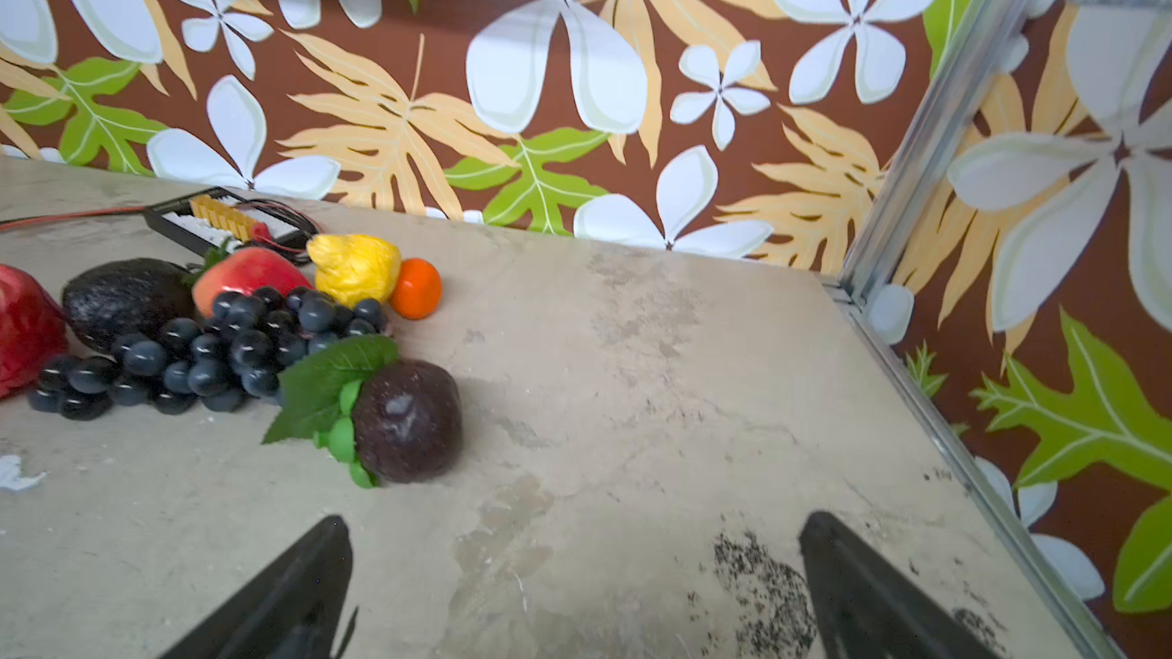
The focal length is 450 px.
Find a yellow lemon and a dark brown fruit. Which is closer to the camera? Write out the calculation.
Yellow lemon: at (356, 260), depth ≈ 29.8 cm
Dark brown fruit: at (406, 414), depth ≈ 22.1 cm
Depths: 22.1 < 29.8
Closer: dark brown fruit
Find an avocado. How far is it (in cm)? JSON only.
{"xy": [124, 297], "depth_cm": 26.7}
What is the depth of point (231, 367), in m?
0.256
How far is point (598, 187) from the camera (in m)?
0.513
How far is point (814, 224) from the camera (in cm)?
51.8
